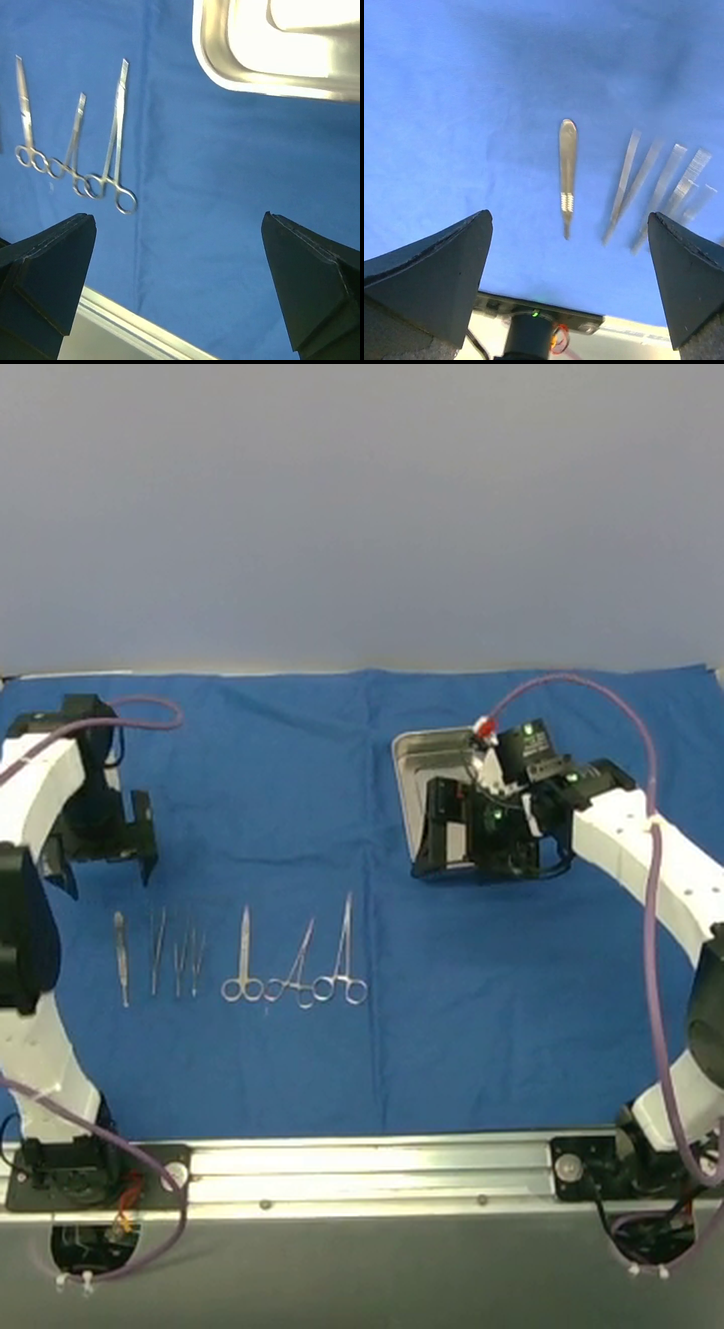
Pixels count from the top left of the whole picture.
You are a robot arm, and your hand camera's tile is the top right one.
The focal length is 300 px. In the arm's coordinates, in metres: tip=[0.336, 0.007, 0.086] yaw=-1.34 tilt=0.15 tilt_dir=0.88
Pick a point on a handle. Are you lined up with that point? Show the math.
Handle: pixel (567, 161)
Spot straight below the gripper: (585, 131)
Gap right in the picture ≈ -0.014 m
Gap up in the picture ≈ -0.029 m
Picture right, in the arm's axes = (cos(yaw), sin(yaw)) = (cos(-1.34), sin(-1.34)) = (0.229, -0.973)
Picture up, in the arm's axes = (-sin(yaw), cos(yaw)) = (0.973, 0.229)
Move = gap right × picture right + gap up × picture up = -0.014 × (0.229, -0.973) + (-0.029) × (0.973, 0.229) = (-0.031, 0.007) m
New position = tip + move = (0.336, 0.007) + (-0.031, 0.007) = (0.305, 0.014) m
Distance to move = √((-0.031)² + 0.007²) = 0.032 m
Lined up (within 0.02 m)? 0.032 ≥ 0.02, so no
